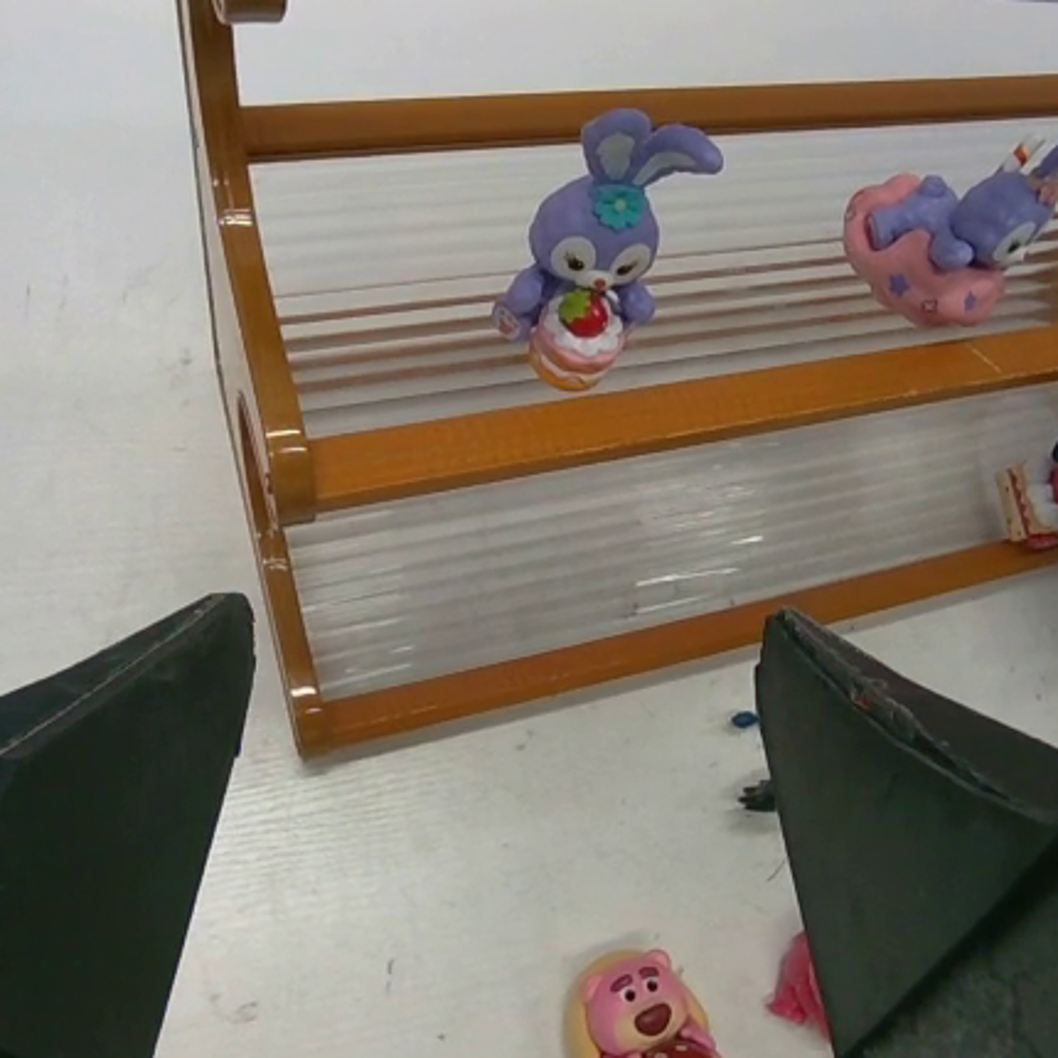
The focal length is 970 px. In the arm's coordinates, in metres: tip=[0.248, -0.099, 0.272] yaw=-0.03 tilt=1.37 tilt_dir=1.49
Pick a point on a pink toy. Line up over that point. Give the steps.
Pink toy: at (640, 1037)
Spot straight below the gripper: (368, 852)
Error right in the picture ≈ 0.097 m
Error up in the picture ≈ -0.062 m
Picture right, in the arm's axes = (cos(yaw), sin(yaw)) = (cos(-0.03), sin(-0.03)) = (1.000, -0.030)
Picture up, in the arm's axes = (-sin(yaw), cos(yaw)) = (0.030, 1.000)
Move = error right × picture right + error up × picture up = 0.097 × (1.000, -0.030) + (-0.062) × (0.030, 1.000) = (0.095, -0.065) m
Goal = tip + move = (0.248, -0.099) + (0.095, -0.065) = (0.343, -0.164) m
Length of the move = √(0.095² + (-0.065)²) = 0.115 m
Lined up before the move (within 0.02 m)? 0.115 ≥ 0.02, so no
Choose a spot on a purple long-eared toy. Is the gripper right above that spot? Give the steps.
Purple long-eared toy: at (574, 303)
Spot straight below the gripper: (368, 852)
Error right in the picture ≈ 0.031 m
Error up in the picture ≈ 0.124 m
Picture right, in the arm's axes = (cos(yaw), sin(yaw)) = (cos(-0.03), sin(-0.03)) = (1.000, -0.030)
Picture up, in the arm's axes = (-sin(yaw), cos(yaw)) = (0.030, 1.000)
Move = error right × picture right + error up × picture up = 0.031 × (1.000, -0.030) + 0.124 × (0.030, 1.000) = (0.035, 0.123) m
Goal = tip + move = (0.248, -0.099) + (0.035, 0.123) = (0.283, 0.024) m
Length of the move = √(0.035² + 0.123²) = 0.128 m
Lined up (within 0.02 m)? 0.128 ≥ 0.02, so no
